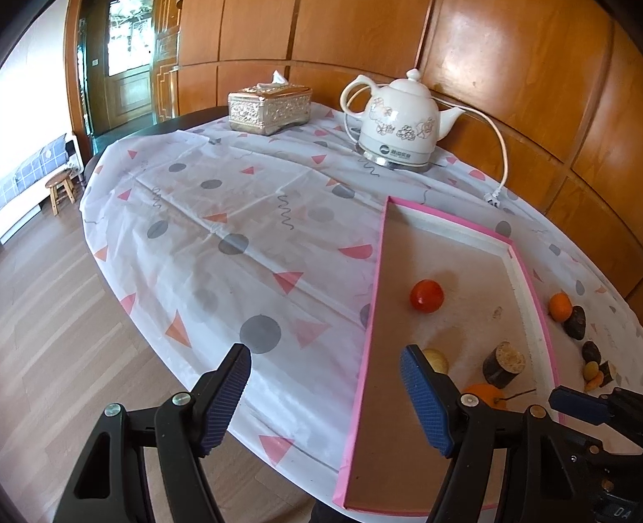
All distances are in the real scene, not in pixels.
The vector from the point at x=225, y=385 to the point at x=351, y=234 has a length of 8.8 inches.
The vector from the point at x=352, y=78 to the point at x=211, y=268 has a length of 23.5 inches.
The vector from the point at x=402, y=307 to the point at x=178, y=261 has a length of 8.3 inches.
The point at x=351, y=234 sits 11.0 inches from the camera.
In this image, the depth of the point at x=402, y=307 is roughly 8.3 inches.
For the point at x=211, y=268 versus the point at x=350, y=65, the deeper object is the point at x=350, y=65.
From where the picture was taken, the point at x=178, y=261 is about 8.6 inches away.
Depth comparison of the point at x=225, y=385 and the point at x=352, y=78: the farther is the point at x=352, y=78.
